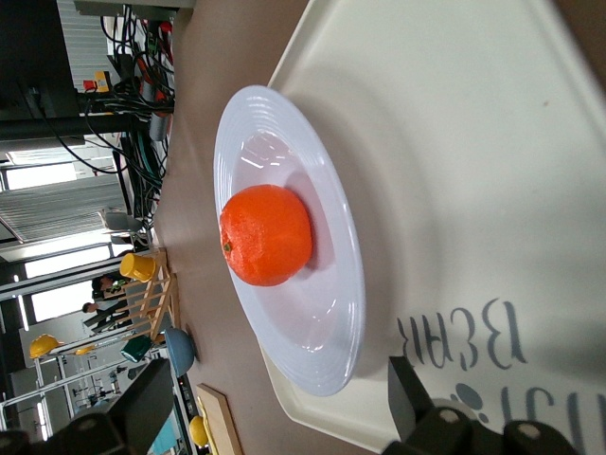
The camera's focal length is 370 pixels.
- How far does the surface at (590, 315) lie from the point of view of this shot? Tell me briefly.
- Around 0.126 m.
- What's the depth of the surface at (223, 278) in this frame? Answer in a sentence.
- It's roughly 0.547 m from the lens.
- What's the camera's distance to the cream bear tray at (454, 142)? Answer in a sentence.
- Its depth is about 0.158 m.
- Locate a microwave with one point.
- I can't find the microwave in this picture.
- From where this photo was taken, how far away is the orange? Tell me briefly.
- 0.242 m or so.
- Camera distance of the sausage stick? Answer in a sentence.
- I can't find the sausage stick in this picture.
